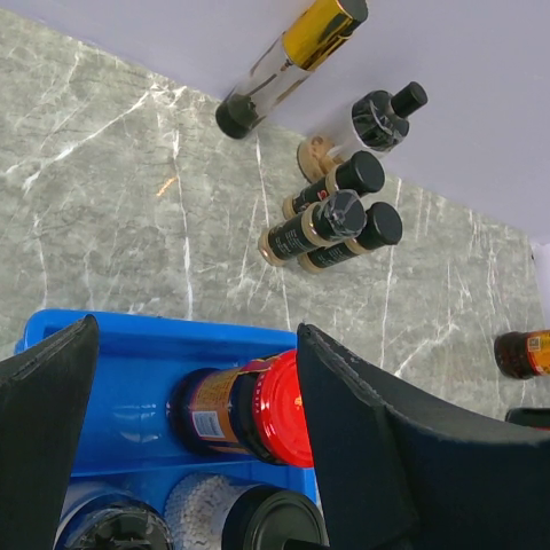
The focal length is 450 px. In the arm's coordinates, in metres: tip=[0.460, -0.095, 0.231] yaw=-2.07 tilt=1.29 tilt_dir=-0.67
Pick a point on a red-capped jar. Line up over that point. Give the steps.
Red-capped jar: at (244, 409)
Spot straight below the gripper: (55, 390)
Gap right in the picture ≈ 0.082 m
Gap up in the picture ≈ -0.016 m
Picture right, in the arm's axes = (cos(yaw), sin(yaw)) = (cos(-2.07), sin(-2.07)) = (-0.479, -0.878)
Picture up, in the arm's axes = (-sin(yaw), cos(yaw)) = (0.878, -0.479)
Move = gap right × picture right + gap up × picture up = 0.082 × (-0.479, -0.878) + (-0.016) × (0.878, -0.479) = (-0.053, -0.064) m
Target = tip + move = (0.460, -0.095) + (-0.053, -0.064) = (0.407, -0.159) m
Length of the move = √((-0.053)² + (-0.064)²) = 0.083 m
Already lined up (within 0.02 m)? 0.083 ≥ 0.02, so no
